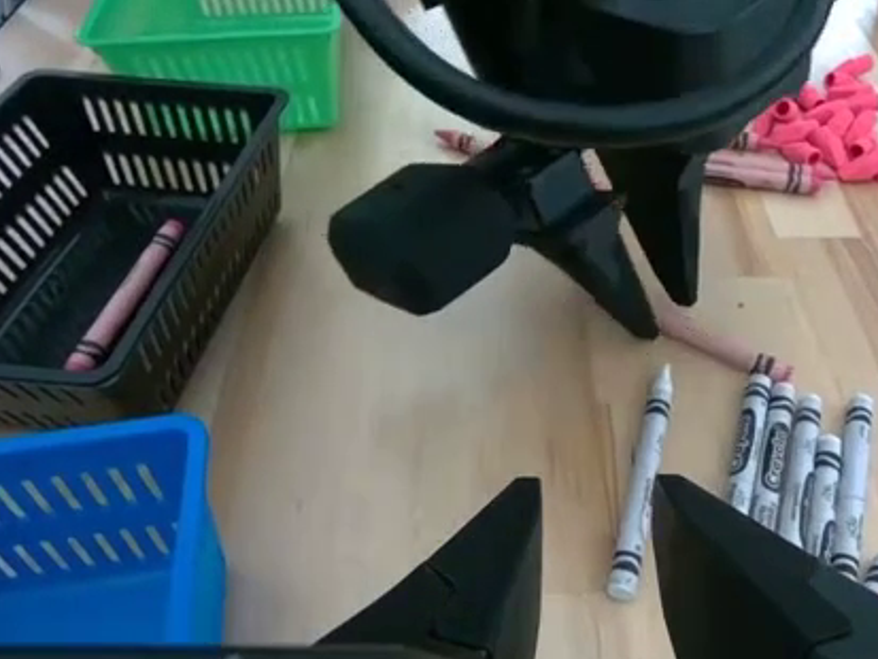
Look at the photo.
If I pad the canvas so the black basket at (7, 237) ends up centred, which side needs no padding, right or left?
right
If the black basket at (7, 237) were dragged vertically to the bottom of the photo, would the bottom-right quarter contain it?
no
